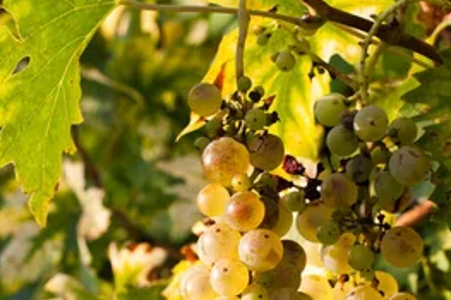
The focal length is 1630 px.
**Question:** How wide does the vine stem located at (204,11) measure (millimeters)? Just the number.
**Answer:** 3

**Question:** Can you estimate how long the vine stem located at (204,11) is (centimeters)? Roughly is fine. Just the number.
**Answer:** 7

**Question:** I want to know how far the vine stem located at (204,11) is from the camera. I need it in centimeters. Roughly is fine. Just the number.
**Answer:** 64

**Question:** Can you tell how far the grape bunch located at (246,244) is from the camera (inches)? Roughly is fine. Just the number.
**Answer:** 24

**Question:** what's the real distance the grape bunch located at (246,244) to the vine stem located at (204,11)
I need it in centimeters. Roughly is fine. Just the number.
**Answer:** 10

